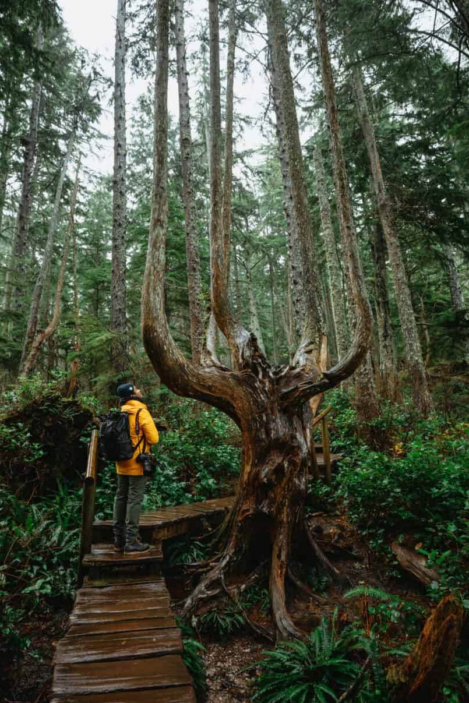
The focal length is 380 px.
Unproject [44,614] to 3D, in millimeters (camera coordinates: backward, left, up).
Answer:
(-5036, 2506, -3459)

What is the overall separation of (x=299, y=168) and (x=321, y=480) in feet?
21.6

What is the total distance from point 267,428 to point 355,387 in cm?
637

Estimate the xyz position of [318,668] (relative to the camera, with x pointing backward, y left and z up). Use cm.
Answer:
(-366, -79, -296)

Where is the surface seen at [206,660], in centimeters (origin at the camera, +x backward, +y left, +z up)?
(-442, 32, -352)

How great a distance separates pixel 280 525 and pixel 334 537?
1708 mm

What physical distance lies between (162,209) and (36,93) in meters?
18.0

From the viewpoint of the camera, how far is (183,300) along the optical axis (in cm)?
1534

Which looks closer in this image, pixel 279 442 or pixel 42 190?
pixel 279 442

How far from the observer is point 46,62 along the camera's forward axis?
1295 centimetres

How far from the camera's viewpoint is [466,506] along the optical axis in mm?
4380

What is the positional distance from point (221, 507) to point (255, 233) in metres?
24.0

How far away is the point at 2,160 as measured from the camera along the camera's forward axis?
12.6m

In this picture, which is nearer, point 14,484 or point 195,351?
point 14,484

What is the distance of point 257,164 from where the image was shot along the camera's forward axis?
3170 cm

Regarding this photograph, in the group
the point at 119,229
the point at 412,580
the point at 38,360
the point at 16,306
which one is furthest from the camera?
the point at 16,306

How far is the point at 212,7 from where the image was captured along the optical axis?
776 cm

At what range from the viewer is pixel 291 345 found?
26319mm

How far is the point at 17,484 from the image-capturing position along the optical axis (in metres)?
6.90

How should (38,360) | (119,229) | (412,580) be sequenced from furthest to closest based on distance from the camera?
(38,360) → (119,229) → (412,580)

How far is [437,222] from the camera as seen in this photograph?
47.7 ft

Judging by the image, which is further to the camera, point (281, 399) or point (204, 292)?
point (204, 292)

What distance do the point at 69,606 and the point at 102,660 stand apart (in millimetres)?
2357
